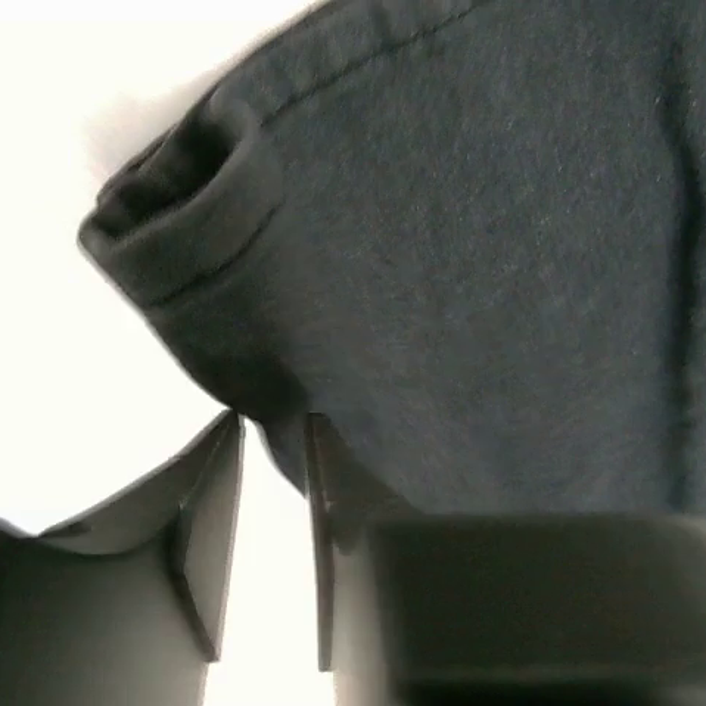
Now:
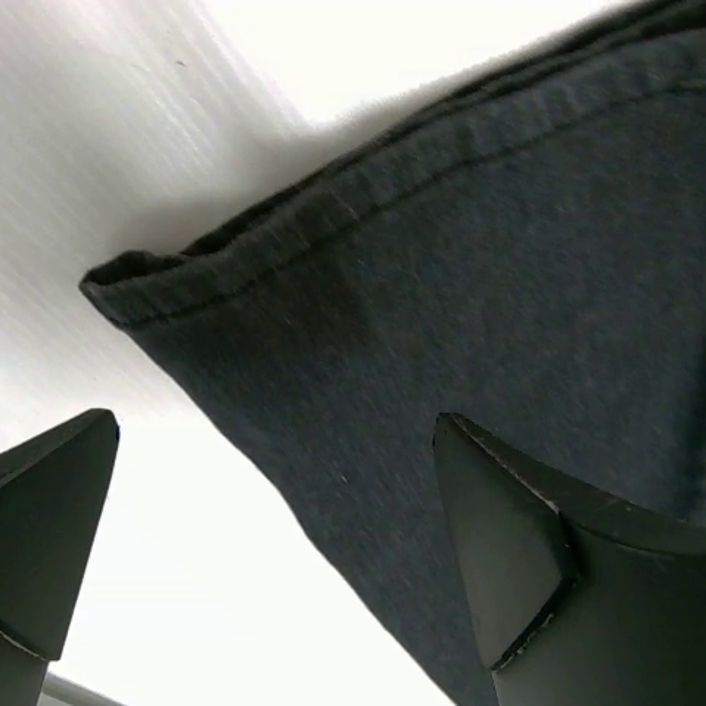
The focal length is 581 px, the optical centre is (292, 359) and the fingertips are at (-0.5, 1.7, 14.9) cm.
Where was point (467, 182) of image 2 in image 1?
[390, 70]
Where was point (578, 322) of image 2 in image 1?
[532, 229]
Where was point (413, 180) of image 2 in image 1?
[331, 69]
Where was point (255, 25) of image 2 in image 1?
out of view
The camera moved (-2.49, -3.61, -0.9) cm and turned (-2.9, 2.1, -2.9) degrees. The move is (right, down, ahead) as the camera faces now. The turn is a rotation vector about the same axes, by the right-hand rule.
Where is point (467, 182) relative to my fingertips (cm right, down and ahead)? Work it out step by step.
Same point in image 1: (390, 70)
Lens distortion: small
Without the rotation = (390, 70) rotated by (2.9, -2.1, 2.9) degrees = (386, 39)
Parallax in y = 39 - 182 = -143 px
Pixels from centre = 39 - 359 = -320 px
Depth = (focal length * move down - pixels from centre * move ahead) / parallax = (581 * (-3.61) - (-320) * (-0.9)) / (-143) = (-2097.41 - 288) / (-143) = -2385.41 / (-143) = 16.7 cm
Right of the camera = (x - centre x) * depth / focal length = (467 - 292) * 16.7 / 581 = 5.0 cm
Down from the camera = (y - centre y) * depth / focal length = (182 - 359) * 16.7 / 581 = -5.1 cm
Offset = (right, down, depth) - fingertips = (5.0, -5.1, 16.7) - (-0.5, 1.7, 14.9) = (5.5, -6.8, 1.8) cm
Between the fingers? no
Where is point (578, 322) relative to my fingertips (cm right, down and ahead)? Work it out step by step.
Same point in image 1: (532, 229)
Lens distortion: small
Without the rotation = (532, 229) rotated by (2.9, -2.1, 2.9) degrees = (517, 212)
Parallax in y = 212 - 322 = -110 px
Pixels from centre = 212 - 359 = -147 px
Depth = (focal length * move down - pixels from centre * move ahead) / parallax = (581 * (-3.61) - (-147) * (-0.9)) / (-110) = (-2097.41 - 132.3) / (-110) = -2229.71 / (-110) = 20.3 cm
Right of the camera = (x - centre x) * depth / focal length = (578 - 292) * 20.3 / 581 = 10.0 cm
Down from the camera = (y - centre y) * depth / focal length = (322 - 359) * 20.3 / 581 = -1.3 cm
Offset = (right, down, depth) - fingertips = (10.0, -1.3, 20.3) - (-0.5, 1.7, 14.9) = (10.5, -3.0, 5.4) cm
Between the fingers? no
